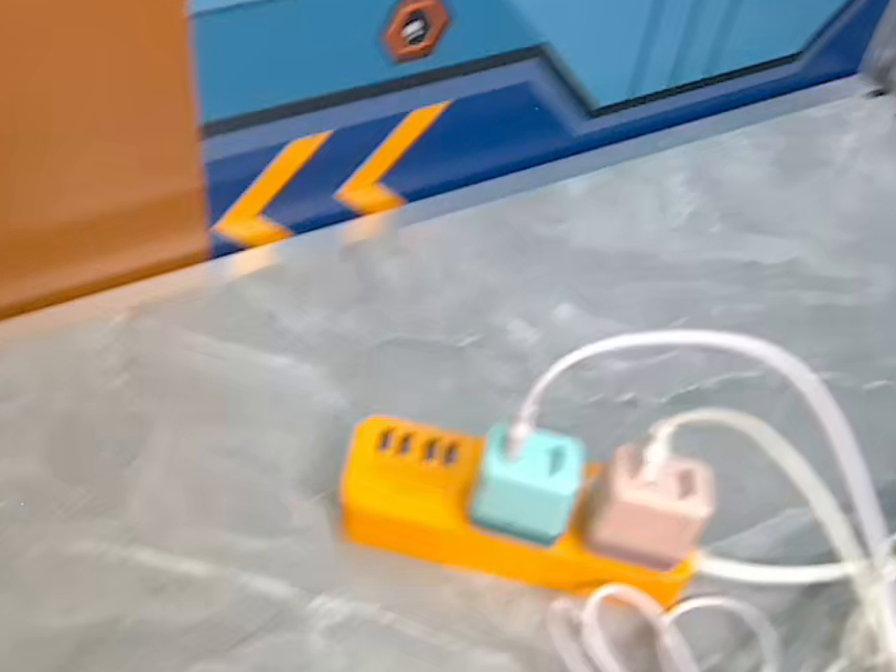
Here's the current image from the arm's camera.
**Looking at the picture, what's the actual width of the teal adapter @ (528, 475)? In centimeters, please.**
4.1cm

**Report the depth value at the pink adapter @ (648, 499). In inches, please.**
14.3in

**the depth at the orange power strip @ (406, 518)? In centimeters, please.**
40.7cm

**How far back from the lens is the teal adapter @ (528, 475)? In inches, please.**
14.6in

